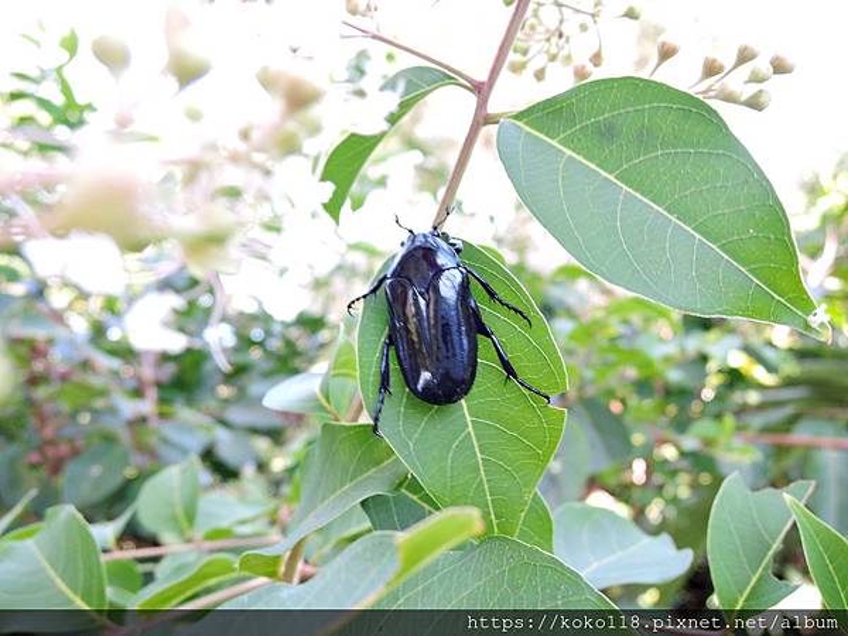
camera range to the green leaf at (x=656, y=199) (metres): 0.161
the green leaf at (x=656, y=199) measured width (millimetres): 27
